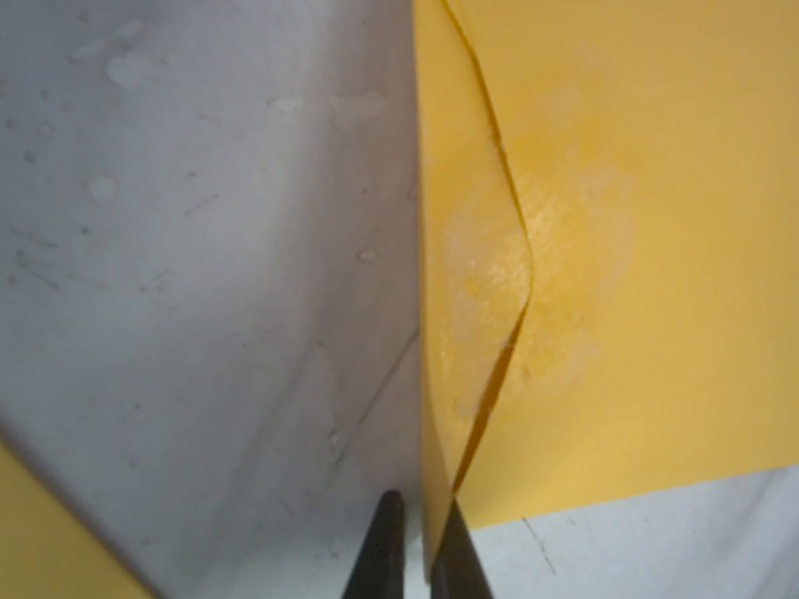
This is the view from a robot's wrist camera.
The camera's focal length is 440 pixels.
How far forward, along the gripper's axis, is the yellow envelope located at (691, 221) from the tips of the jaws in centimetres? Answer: Along the gripper's pointing direction, the yellow envelope located at (691, 221) lies ahead of the fingertips by 2.8 cm.
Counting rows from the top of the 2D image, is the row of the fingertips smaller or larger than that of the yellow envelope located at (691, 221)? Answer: The row number is larger for the fingertips.
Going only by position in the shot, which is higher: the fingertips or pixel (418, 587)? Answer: In the shot, the fingertips appear higher than pixel (418, 587).
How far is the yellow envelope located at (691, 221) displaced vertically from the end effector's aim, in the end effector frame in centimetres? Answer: In the wrist view, the vertical jog that puts the tool tip in line with the yellow envelope located at (691, 221) is 5.3 cm up.
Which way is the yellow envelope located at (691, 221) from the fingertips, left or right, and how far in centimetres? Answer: Taken left-right from the claw, the yellow envelope located at (691, 221) is located 5.9 cm right.
